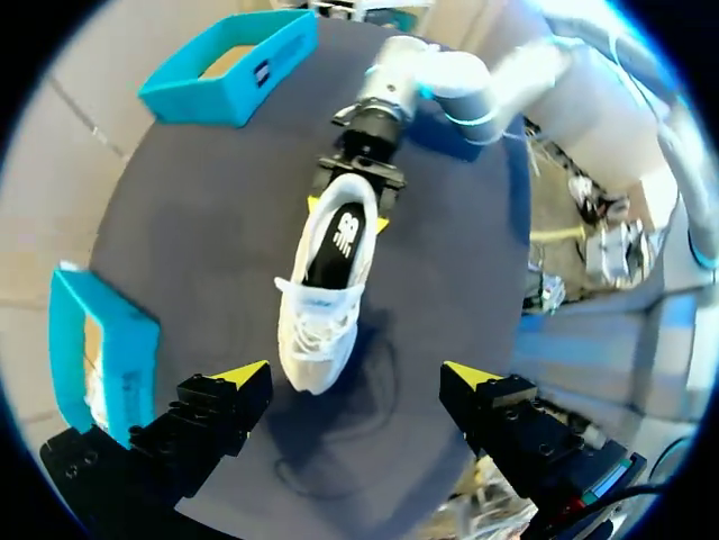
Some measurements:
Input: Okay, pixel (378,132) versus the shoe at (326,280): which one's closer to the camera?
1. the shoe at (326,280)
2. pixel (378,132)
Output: 2
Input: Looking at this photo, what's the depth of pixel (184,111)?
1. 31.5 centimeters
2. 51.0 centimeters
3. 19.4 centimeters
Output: 1
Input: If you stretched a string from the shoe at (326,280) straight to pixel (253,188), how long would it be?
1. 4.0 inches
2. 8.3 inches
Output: 2
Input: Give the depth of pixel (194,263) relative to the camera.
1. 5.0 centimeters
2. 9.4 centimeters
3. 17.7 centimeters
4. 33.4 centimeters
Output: 4
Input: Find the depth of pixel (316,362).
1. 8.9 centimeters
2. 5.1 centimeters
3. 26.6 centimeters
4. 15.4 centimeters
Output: 3
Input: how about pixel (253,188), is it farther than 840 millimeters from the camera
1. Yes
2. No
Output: 2
